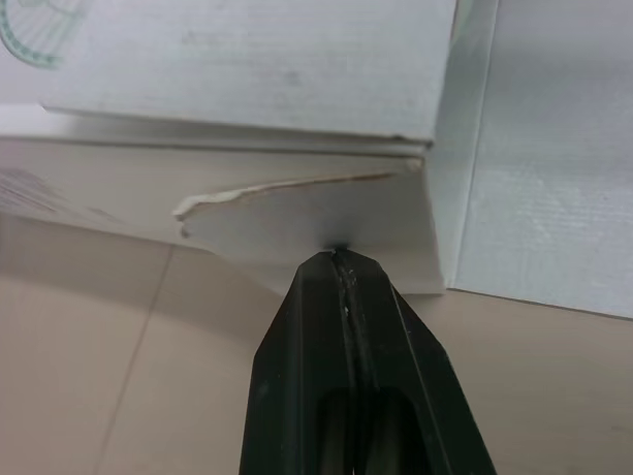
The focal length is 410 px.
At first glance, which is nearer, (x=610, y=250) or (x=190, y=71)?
(x=190, y=71)

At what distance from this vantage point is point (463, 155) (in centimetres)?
15.3

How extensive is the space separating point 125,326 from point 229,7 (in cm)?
15.5

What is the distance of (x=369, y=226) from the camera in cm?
8.3

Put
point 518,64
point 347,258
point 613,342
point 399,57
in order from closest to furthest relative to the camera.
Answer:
point 399,57
point 347,258
point 613,342
point 518,64

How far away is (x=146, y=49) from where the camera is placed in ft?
0.25

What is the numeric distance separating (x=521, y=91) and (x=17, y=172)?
0.594 ft

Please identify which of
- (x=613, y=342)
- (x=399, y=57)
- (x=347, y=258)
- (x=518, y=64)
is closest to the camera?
(x=399, y=57)

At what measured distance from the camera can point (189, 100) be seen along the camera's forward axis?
6.8cm

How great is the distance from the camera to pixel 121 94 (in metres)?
0.07

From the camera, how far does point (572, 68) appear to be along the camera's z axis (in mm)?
150

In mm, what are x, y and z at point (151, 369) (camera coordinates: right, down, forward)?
(-71, 56, 172)

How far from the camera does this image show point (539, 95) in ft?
0.49

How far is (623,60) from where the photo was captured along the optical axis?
0.473 ft

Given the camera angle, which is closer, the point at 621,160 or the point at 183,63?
the point at 183,63

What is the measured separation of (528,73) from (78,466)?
0.799 ft

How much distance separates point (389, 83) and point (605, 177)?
0.11 meters

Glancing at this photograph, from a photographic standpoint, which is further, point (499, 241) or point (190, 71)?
point (499, 241)

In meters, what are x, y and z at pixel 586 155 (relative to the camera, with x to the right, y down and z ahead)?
(0.092, -0.028, 0.138)

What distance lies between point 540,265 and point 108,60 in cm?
13.2

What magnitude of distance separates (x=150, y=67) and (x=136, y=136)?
1.3cm

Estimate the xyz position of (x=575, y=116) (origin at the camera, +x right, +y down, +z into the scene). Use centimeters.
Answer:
(9.2, -4.3, 14.3)

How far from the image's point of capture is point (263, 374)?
0.06 metres
